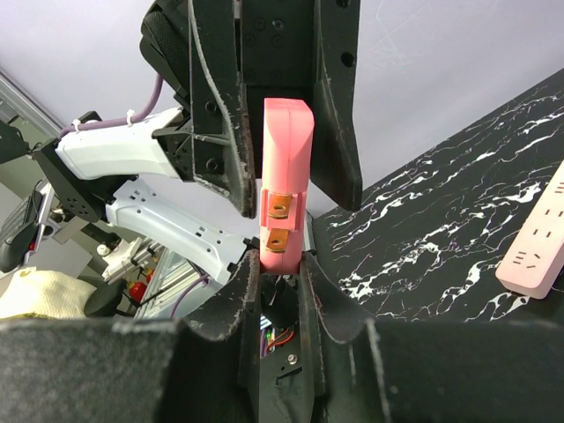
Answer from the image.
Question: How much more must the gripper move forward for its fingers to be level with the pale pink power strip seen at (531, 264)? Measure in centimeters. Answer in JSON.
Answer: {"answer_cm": 10.5}

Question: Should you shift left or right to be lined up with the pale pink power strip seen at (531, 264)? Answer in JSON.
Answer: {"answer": "right"}

